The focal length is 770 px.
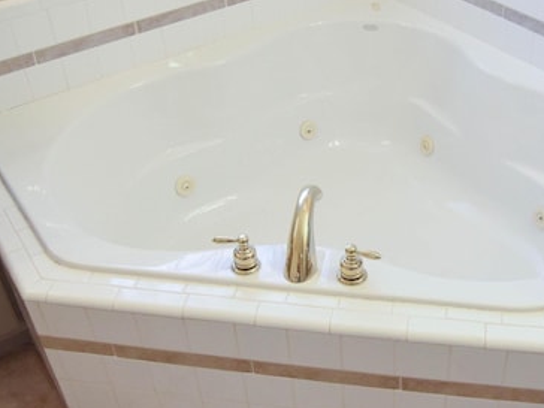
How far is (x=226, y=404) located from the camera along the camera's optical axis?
1851 mm

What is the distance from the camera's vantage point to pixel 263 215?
2.54 metres

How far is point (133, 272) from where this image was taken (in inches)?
69.6

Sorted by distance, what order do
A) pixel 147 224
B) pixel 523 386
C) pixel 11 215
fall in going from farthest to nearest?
1. pixel 147 224
2. pixel 11 215
3. pixel 523 386

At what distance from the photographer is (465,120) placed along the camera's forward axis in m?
2.47

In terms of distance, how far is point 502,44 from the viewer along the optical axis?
2.39 meters

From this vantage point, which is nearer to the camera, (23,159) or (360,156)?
(23,159)

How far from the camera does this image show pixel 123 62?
245 centimetres

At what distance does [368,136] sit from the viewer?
2.76 metres

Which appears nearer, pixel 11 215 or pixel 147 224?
pixel 11 215

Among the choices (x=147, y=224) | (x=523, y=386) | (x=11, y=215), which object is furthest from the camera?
(x=147, y=224)

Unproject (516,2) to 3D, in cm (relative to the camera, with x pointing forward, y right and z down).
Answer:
(228, 75, -62)

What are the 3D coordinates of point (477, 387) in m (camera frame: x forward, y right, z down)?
(1.62, 0.43, 0.39)

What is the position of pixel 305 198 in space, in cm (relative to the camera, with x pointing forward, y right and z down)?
(160, 7, -1)

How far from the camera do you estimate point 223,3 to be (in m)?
2.53

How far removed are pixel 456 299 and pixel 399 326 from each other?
0.14 meters

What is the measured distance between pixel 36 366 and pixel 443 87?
1.52 metres

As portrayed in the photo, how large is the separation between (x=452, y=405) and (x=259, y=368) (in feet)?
1.41

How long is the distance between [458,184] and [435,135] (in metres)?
0.20

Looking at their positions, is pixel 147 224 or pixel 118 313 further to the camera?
pixel 147 224

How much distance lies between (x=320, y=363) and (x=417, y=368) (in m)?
0.21

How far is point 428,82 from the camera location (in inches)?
102

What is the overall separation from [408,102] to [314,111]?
1.10 ft
